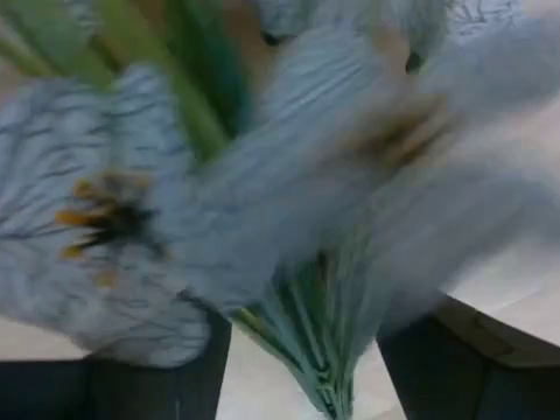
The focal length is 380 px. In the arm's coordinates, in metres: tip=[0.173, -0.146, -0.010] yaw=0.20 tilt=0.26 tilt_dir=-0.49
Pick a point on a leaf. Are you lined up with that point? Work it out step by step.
Leaf: pixel (39, 18)
Where the gripper would land: (297, 276)
Offset right in the picture ≈ -0.053 m
Offset up in the picture ≈ 0.067 m
Picture right, in the arm's axes = (cos(yaw), sin(yaw)) = (cos(0.20), sin(0.20)) = (0.980, 0.199)
Picture up, in the arm's axes = (-sin(yaw), cos(yaw)) = (-0.199, 0.980)
Move = offset right · picture right + offset up · picture up = -0.053 · (0.980, 0.199) + 0.067 · (-0.199, 0.980) = (-0.065, 0.055) m
Goal = tip + move = (0.173, -0.146) + (-0.065, 0.055) = (0.108, -0.091) m
Distance to move = √((-0.065)² + 0.055²) = 0.085 m
Lined up (within 0.02 m)? 0.085 ≥ 0.02, so no
